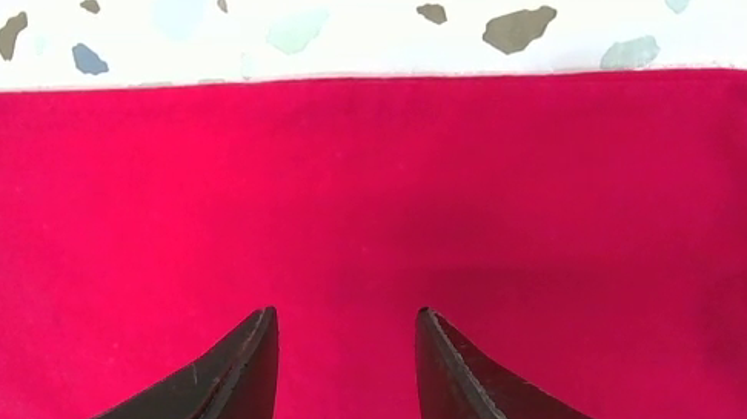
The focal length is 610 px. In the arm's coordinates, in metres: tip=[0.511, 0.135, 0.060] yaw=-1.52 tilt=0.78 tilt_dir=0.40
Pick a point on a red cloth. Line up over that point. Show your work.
Red cloth: at (620, 230)
Spot straight below the gripper: (389, 290)
Gap right in the image ≈ 0.064 m
Gap up in the image ≈ 0.022 m
Image right, in the arm's axes = (cos(yaw), sin(yaw)) = (cos(-1.52), sin(-1.52)) = (0.051, -0.999)
Image up, in the arm's axes = (-sin(yaw), cos(yaw)) = (0.999, 0.051)
Move = gap right × image right + gap up × image up = 0.064 × (0.051, -0.999) + 0.022 × (0.999, 0.051) = (0.025, -0.063) m
Target = tip + move = (0.511, 0.135) + (0.025, -0.063) = (0.536, 0.072) m
Length of the move = √(0.025² + (-0.063)²) = 0.068 m
Already lined up (within 0.02 m)? 0.068 ≥ 0.02, so no
